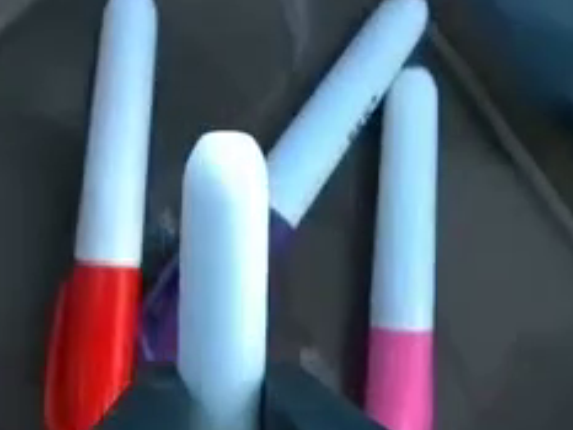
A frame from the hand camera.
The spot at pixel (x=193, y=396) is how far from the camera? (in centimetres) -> Depth: 9.7 centimetres.
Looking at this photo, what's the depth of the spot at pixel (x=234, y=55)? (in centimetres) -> Estimated at 16.6 centimetres.
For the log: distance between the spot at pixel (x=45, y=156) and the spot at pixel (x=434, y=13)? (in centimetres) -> I get 8.5 centimetres.
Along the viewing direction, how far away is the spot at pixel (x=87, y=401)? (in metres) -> The camera is 0.141 metres from the spot at pixel (x=87, y=401).
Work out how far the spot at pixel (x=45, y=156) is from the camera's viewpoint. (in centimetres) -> Its depth is about 15.5 centimetres.
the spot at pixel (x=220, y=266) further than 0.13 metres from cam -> nope
